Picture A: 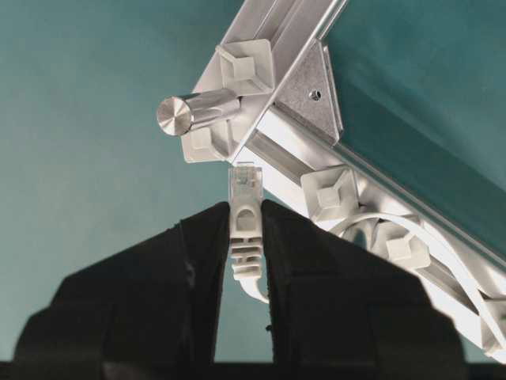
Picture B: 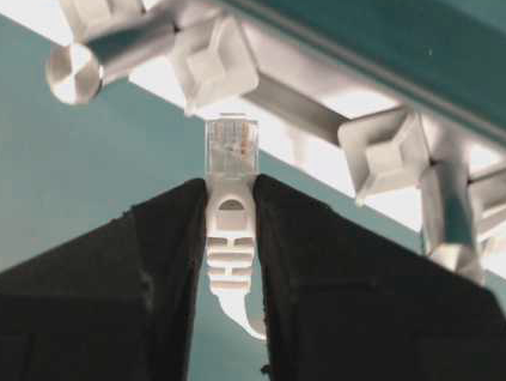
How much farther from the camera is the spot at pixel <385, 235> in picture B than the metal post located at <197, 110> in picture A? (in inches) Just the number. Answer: 2.8
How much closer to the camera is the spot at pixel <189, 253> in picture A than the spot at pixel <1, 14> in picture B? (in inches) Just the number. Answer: 5.3
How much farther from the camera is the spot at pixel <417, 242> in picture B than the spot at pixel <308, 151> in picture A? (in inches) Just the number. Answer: 1.3
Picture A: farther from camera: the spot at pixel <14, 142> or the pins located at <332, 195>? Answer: spot at pixel <14, 142>
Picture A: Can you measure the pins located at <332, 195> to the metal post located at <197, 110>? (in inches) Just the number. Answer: 2.4
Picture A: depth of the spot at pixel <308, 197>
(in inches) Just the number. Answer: 7.7
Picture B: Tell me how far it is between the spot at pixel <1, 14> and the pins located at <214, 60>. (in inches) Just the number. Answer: 3.4
